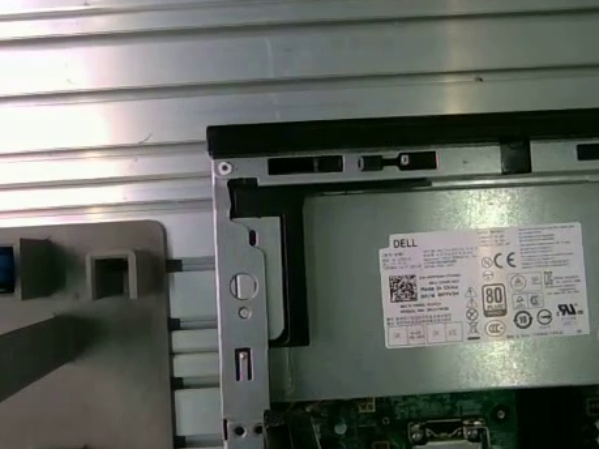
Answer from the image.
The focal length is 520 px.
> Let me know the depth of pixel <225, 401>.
Roughly 0.174 m from the viewpoint.
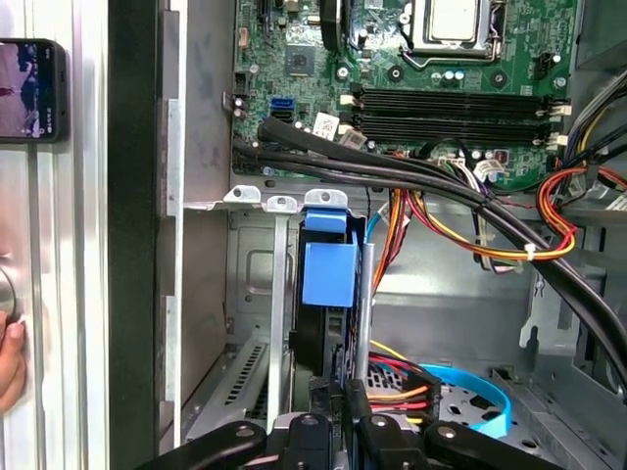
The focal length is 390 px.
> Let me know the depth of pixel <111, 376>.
Roughly 0.153 m from the viewpoint.
